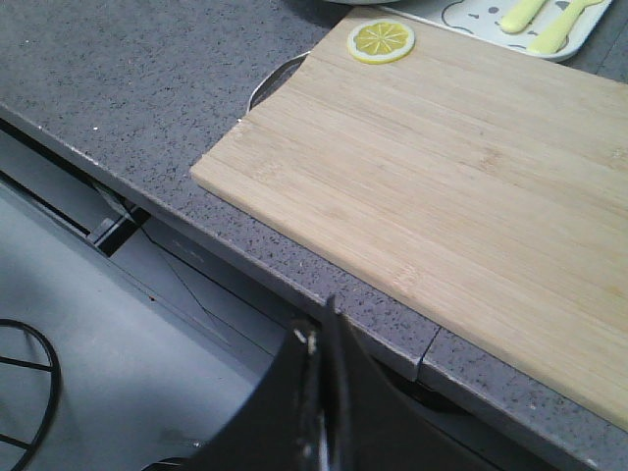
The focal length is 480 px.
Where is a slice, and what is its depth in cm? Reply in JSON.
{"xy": [380, 41], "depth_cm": 42.2}
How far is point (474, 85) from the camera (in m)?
0.384
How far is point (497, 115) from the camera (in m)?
0.364
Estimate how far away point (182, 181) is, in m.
0.386
